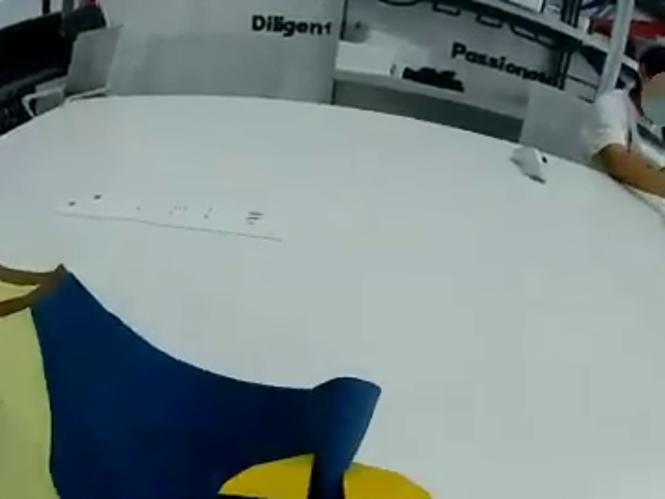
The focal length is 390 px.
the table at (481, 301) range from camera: 33.1 centimetres.
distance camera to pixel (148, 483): 16.1 centimetres.
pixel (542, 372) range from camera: 26.3 centimetres.
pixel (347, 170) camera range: 54.2 centimetres.
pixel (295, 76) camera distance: 238.9 centimetres.
